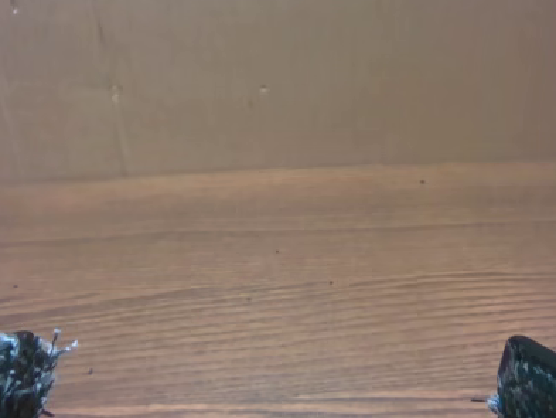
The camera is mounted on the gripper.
(1) Of the point at (142, 122) and the point at (246, 408), which one is farther from the camera?
Solution: point at (142, 122)
(2) Of the point at (480, 216) and the point at (551, 122), which one is farther from the camera?
Solution: point at (551, 122)
(3) Does the point at (95, 36) sit beyond the 30cm mark from the camera? Answer yes or no.
Solution: yes
